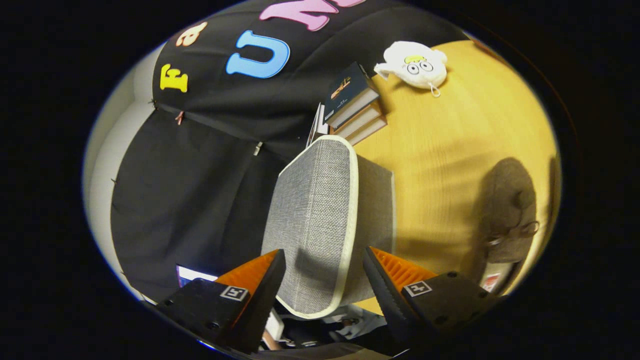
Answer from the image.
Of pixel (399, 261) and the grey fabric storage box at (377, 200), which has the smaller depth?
pixel (399, 261)
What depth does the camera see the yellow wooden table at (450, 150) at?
roughly 21.6 centimeters
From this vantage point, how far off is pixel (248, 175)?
roughly 98.7 centimeters
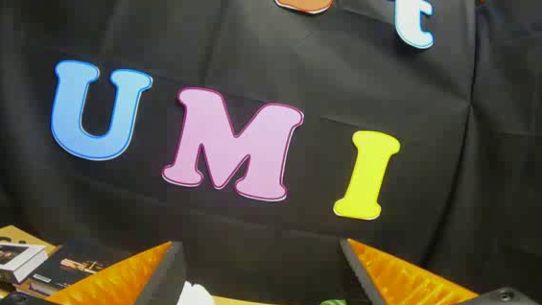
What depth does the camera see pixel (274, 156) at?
roughly 91.5 centimeters
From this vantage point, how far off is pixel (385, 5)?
roughly 96.6 centimeters
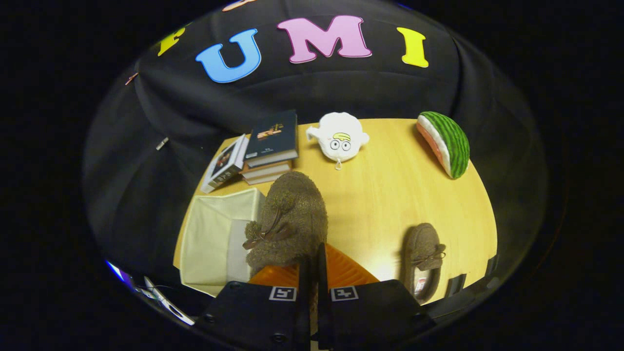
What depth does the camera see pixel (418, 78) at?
roughly 49.4 centimeters
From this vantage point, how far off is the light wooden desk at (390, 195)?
roughly 40.6 centimeters
